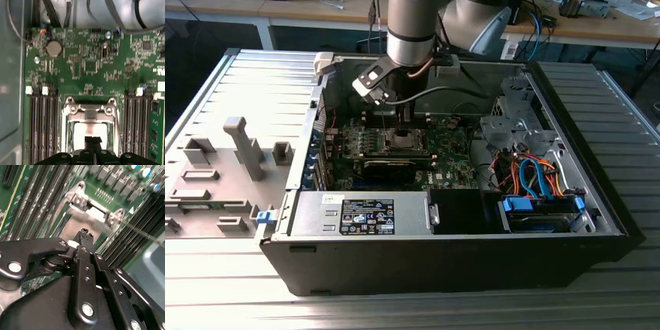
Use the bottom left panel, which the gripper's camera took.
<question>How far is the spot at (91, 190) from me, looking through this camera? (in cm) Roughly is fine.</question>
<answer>15 centimeters.</answer>
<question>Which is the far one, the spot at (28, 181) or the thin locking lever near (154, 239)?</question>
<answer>The thin locking lever near (154, 239).</answer>
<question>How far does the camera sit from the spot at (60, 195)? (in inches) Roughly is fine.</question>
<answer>6 inches.</answer>
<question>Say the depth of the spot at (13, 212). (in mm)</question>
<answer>148 millimeters.</answer>
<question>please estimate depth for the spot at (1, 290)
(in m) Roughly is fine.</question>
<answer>0.06 meters.</answer>
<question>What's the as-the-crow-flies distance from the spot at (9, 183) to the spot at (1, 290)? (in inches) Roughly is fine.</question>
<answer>5 inches.</answer>
